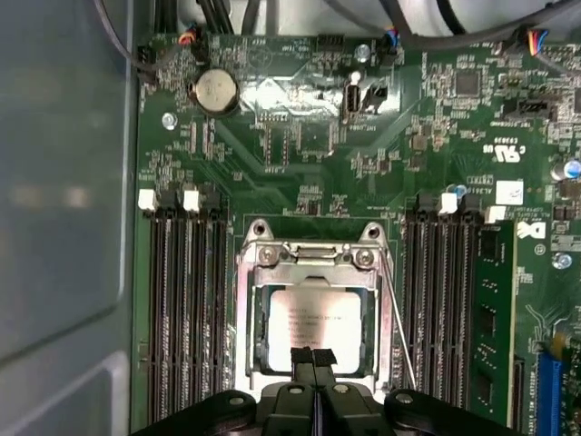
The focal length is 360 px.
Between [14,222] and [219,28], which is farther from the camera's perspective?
[219,28]

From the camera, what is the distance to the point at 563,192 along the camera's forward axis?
17.3cm

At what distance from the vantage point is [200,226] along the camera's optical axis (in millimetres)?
174

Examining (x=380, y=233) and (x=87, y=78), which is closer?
(x=87, y=78)

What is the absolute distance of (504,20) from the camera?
18.8 cm

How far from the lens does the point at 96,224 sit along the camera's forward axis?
15.1 centimetres

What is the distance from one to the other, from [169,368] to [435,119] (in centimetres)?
18.0

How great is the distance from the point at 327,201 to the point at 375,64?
72 mm

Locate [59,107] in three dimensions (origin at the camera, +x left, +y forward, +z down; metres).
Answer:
(0.081, 0.124, -0.040)

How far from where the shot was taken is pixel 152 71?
16.5cm

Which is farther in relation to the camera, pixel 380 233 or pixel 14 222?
pixel 380 233

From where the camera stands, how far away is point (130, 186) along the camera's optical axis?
0.175m

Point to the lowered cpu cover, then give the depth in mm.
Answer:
(313,271), 170 mm

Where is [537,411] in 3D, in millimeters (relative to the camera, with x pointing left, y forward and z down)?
(-122, 175, 93)

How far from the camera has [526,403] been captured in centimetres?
17.5

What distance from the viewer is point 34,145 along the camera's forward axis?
4.46 inches

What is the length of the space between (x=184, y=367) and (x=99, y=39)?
0.153 meters

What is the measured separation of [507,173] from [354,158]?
2.97 inches
